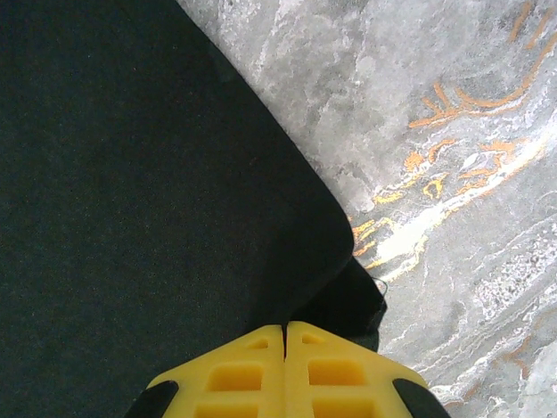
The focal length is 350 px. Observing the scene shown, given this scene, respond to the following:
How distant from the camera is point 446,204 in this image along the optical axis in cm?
12.1

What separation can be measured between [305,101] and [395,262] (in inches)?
2.64

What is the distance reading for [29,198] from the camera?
0.129 meters

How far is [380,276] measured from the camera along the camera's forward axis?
131mm

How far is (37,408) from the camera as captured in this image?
0.529 feet

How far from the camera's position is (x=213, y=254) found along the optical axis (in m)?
0.131

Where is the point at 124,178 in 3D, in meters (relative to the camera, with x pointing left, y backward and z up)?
(0.055, -0.124, 0.011)

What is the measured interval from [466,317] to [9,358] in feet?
0.640

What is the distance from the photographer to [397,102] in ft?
0.366

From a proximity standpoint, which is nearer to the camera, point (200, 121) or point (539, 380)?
point (200, 121)

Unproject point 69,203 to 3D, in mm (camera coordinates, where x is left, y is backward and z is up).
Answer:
(78, -129, 2)

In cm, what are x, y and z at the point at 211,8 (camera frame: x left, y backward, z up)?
(2.1, -10.7, 6.2)

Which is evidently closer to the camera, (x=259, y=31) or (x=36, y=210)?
(x=259, y=31)

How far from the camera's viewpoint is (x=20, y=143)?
0.402ft

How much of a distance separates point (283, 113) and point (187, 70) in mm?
34

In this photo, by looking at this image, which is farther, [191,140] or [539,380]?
[539,380]

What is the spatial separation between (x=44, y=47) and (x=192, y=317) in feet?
0.356

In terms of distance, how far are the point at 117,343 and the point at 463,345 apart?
143mm

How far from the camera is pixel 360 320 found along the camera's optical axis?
0.136 meters

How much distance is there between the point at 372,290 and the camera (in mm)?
132
